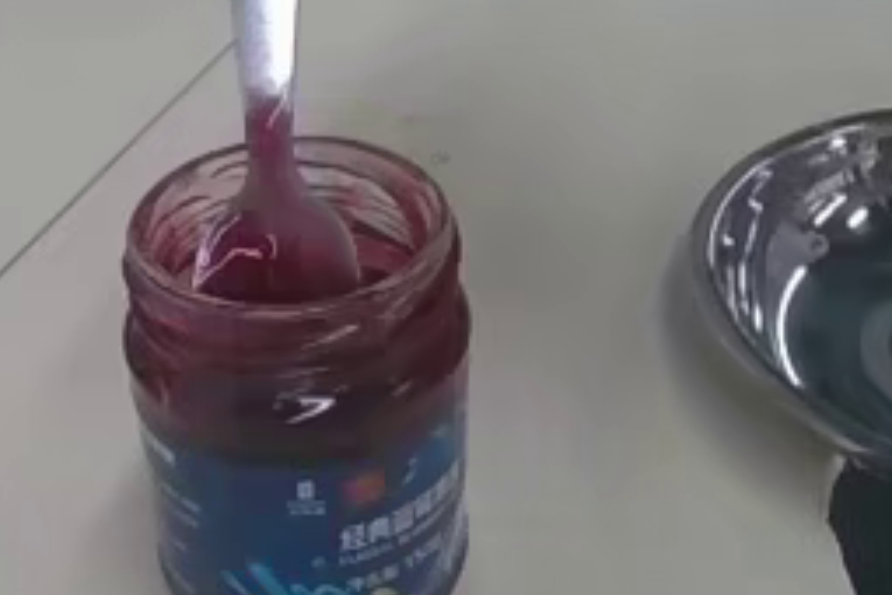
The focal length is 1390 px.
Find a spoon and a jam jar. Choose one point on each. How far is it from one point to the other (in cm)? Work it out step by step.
Spoon: pixel (281, 250), depth ≈ 21.8 cm
Jam jar: pixel (302, 425), depth ≈ 20.8 cm
Offset in the image plane ≈ 2.7 cm
Depth offset = 21.8 - 20.8 = 1.0 cm
Straight-line distance = √(offset in the image plane² + depth offset²) = √(2.7² + 1.0²) = 2.9 cm
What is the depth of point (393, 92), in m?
0.399
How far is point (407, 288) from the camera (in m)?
0.203
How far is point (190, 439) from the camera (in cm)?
21.5
